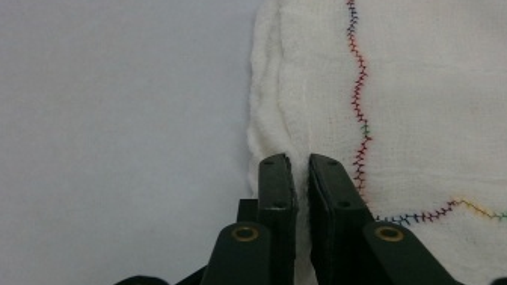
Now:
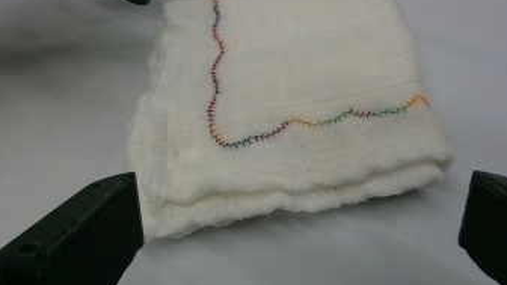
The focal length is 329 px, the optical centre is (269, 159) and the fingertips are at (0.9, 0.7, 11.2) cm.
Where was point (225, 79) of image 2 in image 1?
[374, 118]
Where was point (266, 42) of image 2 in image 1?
[419, 76]
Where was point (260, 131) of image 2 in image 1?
[421, 209]
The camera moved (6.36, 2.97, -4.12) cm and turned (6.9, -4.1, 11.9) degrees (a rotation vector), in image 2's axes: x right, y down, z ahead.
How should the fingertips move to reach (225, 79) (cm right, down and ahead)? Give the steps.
In image 1: (374, 118)
Lens distortion: small
Without the rotation = (374, 118) rotated by (-6.9, 4.1, -11.9) degrees = (392, 134)
Disparity in x = 392 - 225 = 167 px
Pixels from centre = 392 - 269 = 123 px
Depth = (focal length · move right - pixels from centre · move ahead) / disparity = (329 · 6.36 - 123 · (-4.12)) / 167 = (2092.44 - (-506.76)) / 167 = 2599.2 / 167 = 15.6 cm
Right of the camera = (x - centre x) · depth / focal length = (225 - 269) · 15.6 / 329 = -2.1 cm
Down from the camera = (y - centre y) · depth / focal length = (79 - 159) · 15.6 / 329 = -3.8 cm
From the fingertips = (right, down, depth) - fingertips = (-2.1, -3.8, 15.6) - (0.9, 0.7, 11.2) = (-3.0, -4.5, 4.4) cm
Between the fingers? no
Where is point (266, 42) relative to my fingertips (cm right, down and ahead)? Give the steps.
In image 1: (419, 76)
Lens distortion: small
Without the rotation = (419, 76) rotated by (-6.9, 4.1, -11.9) degrees = (427, 83)
Disparity in x = 427 - 266 = 161 px
Pixels from centre = 427 - 269 = 158 px
Depth = (focal length · move right - pixels from centre · move ahead) / disparity = (329 · 6.36 - 158 · (-4.12)) / 161 = (2092.44 - (-650.96)) / 161 = 2743.4 / 161 = 17.0 cm
Right of the camera = (x - centre x) · depth / focal length = (266 - 269) · 17.0 / 329 = -0.2 cm
Down from the camera = (y - centre y) · depth / focal length = (42 - 159) · 17.0 / 329 = -6.0 cm
From the fingertips = (right, down, depth) - fingertips = (-0.2, -6.0, 17.0) - (0.9, 0.7, 11.2) = (-1.1, -6.7, 5.8) cm
Between the fingers? no
